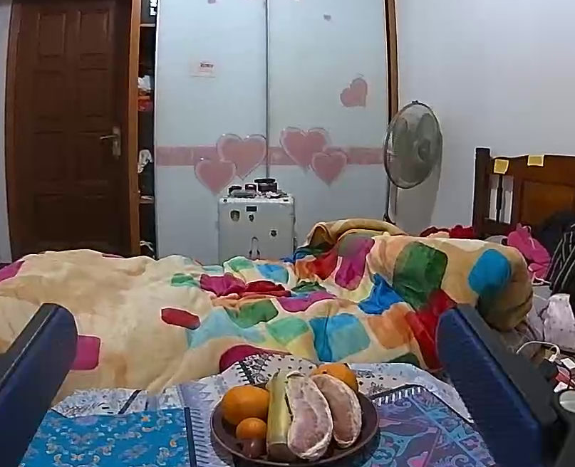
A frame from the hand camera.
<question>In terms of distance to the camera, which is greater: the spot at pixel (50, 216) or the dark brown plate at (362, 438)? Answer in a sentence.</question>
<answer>The farther one is the spot at pixel (50, 216).</answer>
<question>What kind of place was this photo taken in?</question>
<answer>It looks like a bedroom, with a wardrobe, a standing fan and a wooden door in the background.</answer>
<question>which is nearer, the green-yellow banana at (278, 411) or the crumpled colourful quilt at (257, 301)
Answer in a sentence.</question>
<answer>The green-yellow banana is closer.</answer>
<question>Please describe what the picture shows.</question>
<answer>A dark round dish holding oranges, a banana-like fruit and pink citrus wedges rests on patterned blue and white fabric between two dark blue gripper fingers, with a crumpled multicoloured blanket and bedroom furniture behind.</answer>
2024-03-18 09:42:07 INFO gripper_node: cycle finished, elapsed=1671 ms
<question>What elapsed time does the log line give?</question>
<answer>1671 ms</answer>
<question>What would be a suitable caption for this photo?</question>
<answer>A dark dish of fruit sits in front of a colourful blanket in a bedroom.</answer>
